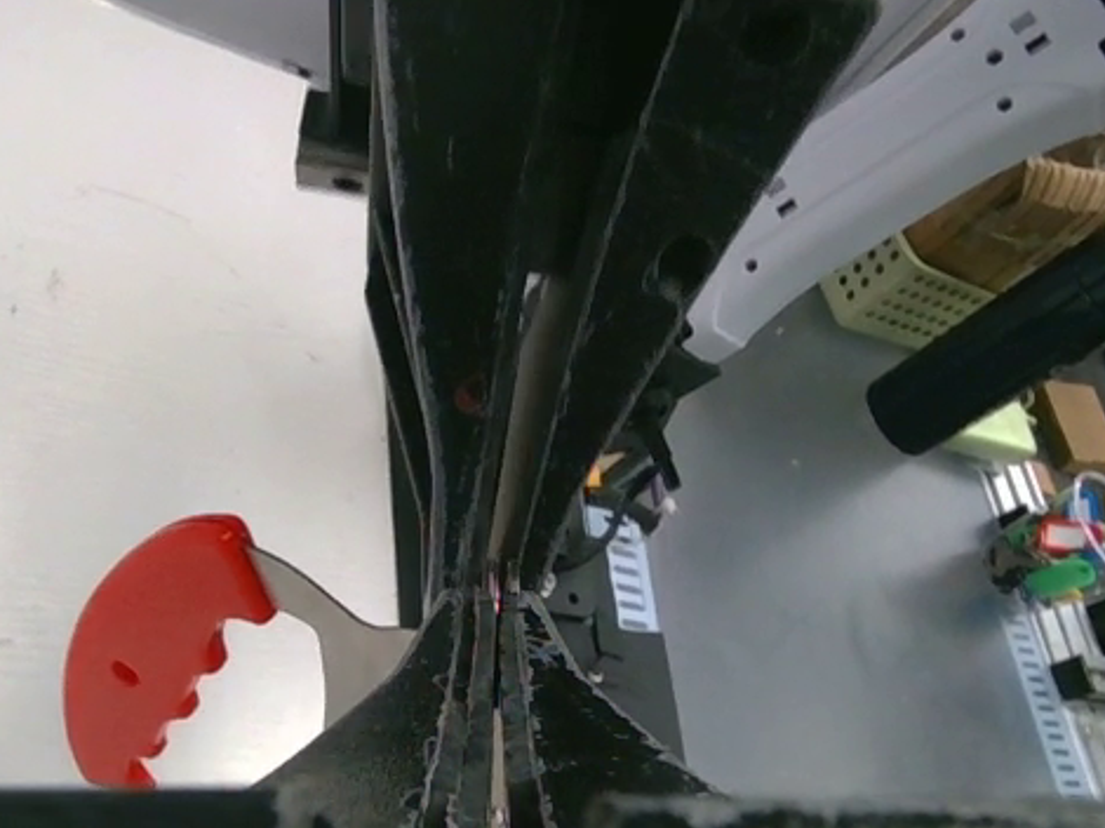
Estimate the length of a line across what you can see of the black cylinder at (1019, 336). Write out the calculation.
Physical span ≈ 6.4 cm
Edge pixels: (997, 298), (1043, 377)
Apparent span = sqrt((1043 - 997)^2 + (377 - 298)^2) = 91 px
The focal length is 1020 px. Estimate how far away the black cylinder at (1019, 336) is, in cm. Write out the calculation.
Depth = focal length * physical span / apparent span = 1020 * 6.4 / 91 = 71.7 cm
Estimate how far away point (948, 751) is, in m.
0.653
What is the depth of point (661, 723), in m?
0.537
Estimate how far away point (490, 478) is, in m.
0.153
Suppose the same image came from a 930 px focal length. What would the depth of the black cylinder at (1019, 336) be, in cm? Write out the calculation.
Depth = focal length * physical span / apparent span = 930 * 6.4 / 91 = 65.4 cm
